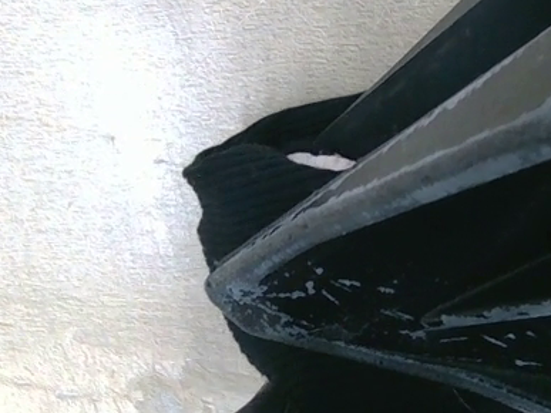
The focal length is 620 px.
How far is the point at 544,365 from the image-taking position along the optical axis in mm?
85

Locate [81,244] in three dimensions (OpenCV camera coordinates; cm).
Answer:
(-4.4, 0.9, 15.1)

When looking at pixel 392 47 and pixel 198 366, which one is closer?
pixel 392 47

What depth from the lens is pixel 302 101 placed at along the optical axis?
134 mm

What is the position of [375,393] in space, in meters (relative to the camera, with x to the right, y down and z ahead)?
(0.017, 0.032, 0.103)

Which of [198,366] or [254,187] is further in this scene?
[198,366]

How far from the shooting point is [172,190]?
144 millimetres

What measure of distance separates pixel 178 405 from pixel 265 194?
0.080 metres

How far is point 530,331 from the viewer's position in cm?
8.3

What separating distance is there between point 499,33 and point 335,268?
0.050m

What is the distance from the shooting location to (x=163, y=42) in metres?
0.134

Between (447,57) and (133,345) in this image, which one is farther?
(133,345)

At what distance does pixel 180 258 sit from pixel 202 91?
1.55 inches

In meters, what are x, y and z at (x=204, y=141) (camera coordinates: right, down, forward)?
(-0.015, -0.014, 0.140)

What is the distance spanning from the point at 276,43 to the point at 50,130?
2.09 inches

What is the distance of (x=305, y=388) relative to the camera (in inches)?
4.28

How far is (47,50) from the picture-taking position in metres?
0.138

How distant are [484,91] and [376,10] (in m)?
0.067

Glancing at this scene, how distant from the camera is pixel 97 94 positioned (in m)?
0.139

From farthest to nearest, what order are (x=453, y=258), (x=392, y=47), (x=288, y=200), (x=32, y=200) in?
1. (x=32, y=200)
2. (x=392, y=47)
3. (x=288, y=200)
4. (x=453, y=258)

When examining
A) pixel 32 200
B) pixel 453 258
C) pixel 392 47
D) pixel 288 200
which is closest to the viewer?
pixel 453 258

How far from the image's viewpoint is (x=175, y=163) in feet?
0.466
